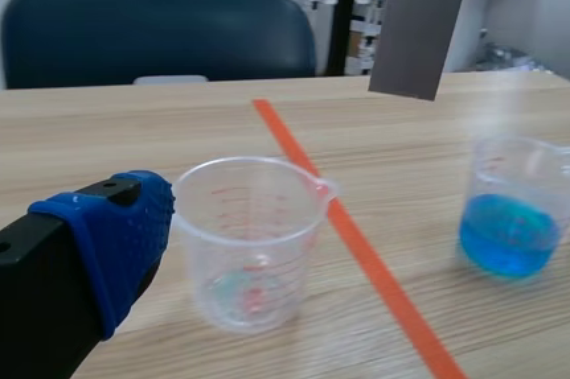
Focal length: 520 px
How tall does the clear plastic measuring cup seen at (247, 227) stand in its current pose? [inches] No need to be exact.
3 inches

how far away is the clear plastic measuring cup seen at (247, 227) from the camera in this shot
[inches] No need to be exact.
15 inches

